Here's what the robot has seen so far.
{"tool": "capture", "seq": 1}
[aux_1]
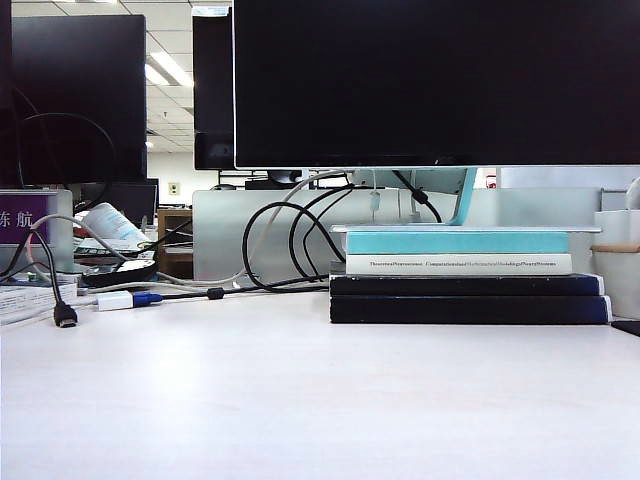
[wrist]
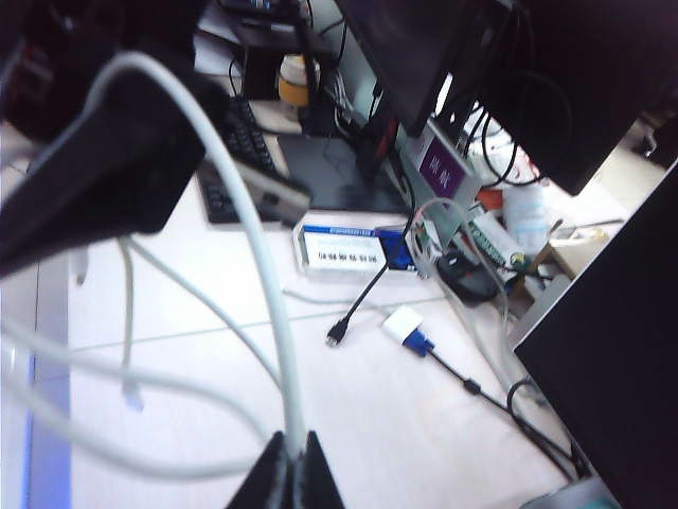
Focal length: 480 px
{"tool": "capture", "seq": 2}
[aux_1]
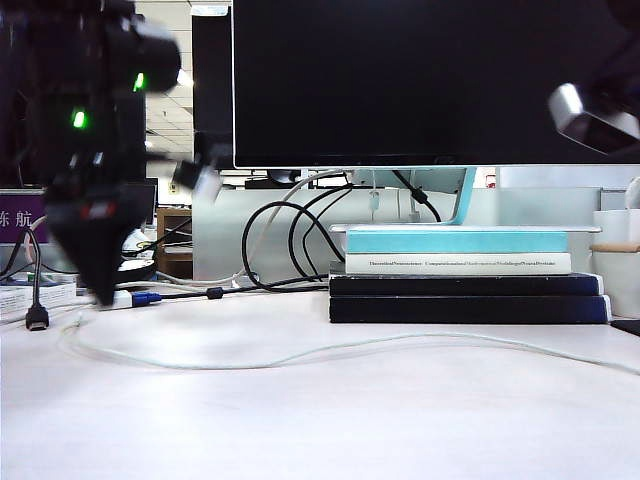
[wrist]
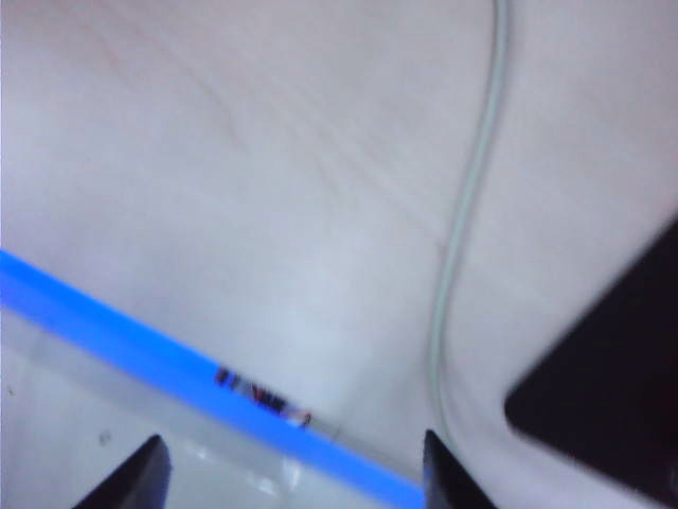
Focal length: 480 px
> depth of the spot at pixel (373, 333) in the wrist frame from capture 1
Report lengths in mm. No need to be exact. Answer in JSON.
{"estimate_mm": 708}
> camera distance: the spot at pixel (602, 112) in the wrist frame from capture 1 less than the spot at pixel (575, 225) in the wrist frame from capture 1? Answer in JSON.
{"estimate": true}
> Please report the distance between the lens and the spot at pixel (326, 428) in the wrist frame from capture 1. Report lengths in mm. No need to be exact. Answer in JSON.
{"estimate_mm": 581}
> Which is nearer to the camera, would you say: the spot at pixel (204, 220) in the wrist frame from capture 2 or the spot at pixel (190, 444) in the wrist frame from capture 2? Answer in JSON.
{"estimate": "spot at pixel (204, 220) in the wrist frame from capture 2"}
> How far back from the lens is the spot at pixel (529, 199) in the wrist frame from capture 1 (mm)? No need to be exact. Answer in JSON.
{"estimate_mm": 846}
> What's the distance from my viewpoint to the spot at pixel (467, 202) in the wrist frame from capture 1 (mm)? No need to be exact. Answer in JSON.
{"estimate_mm": 824}
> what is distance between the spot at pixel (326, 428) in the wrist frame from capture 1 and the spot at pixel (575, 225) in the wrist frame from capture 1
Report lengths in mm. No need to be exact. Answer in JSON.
{"estimate_mm": 599}
